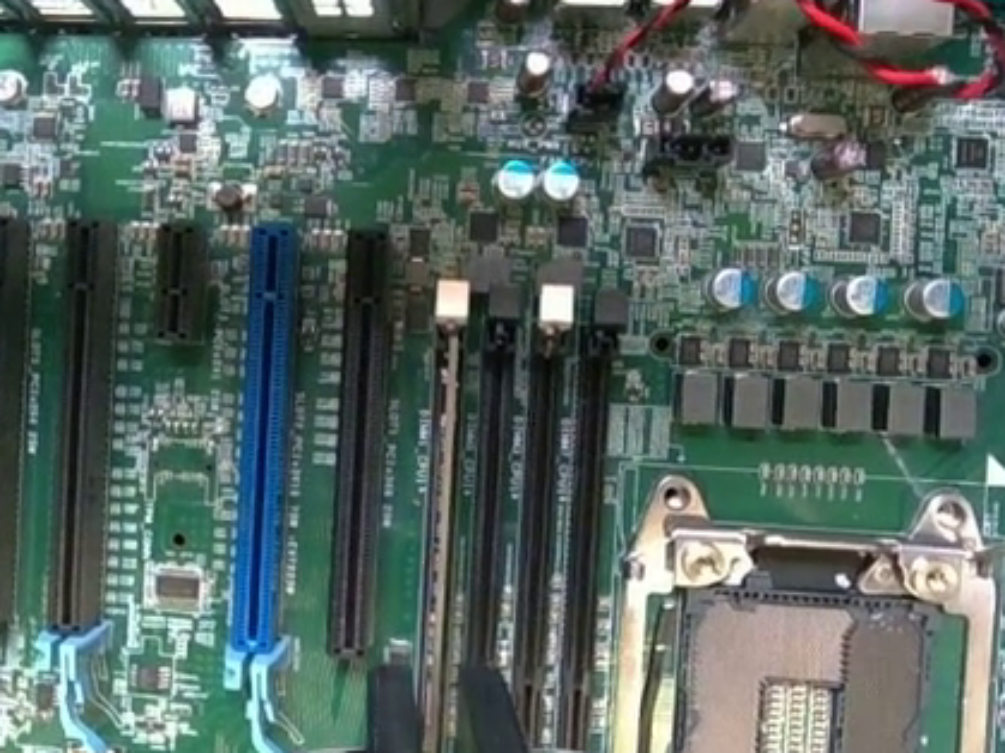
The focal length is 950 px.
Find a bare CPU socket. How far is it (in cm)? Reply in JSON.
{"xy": [804, 682], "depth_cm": 19.8}
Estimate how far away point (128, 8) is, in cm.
20.0
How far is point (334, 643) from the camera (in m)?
0.202
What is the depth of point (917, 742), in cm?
19.6
